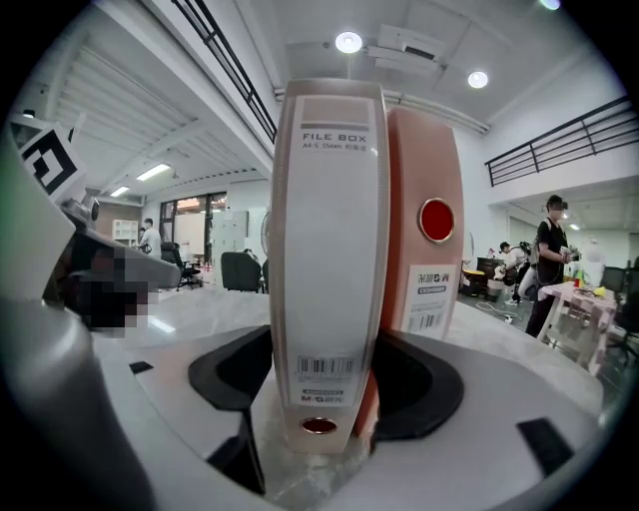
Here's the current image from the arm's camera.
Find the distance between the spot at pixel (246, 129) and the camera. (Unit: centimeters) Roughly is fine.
Approximately 170 cm.
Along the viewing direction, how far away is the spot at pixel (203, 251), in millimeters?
It's roughly 3657 mm from the lens.
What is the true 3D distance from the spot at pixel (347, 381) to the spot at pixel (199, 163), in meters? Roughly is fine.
Somewhere around 4.13 m.
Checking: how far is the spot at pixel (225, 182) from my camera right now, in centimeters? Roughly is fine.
Somewhere near 322 cm.
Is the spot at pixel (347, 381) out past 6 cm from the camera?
yes
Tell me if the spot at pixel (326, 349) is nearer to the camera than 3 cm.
no
